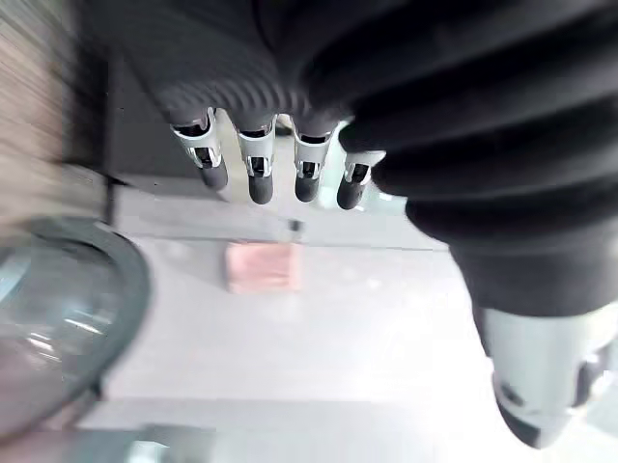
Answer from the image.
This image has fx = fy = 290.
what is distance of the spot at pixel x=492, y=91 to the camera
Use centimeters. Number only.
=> 5.4
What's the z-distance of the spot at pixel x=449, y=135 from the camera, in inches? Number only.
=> 2.6
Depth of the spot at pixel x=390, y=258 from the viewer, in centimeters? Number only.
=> 159.6
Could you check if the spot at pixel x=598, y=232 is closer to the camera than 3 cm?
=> No.
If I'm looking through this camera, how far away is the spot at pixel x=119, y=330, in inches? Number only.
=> 16.0
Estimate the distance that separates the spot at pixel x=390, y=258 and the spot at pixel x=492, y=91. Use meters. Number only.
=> 1.592
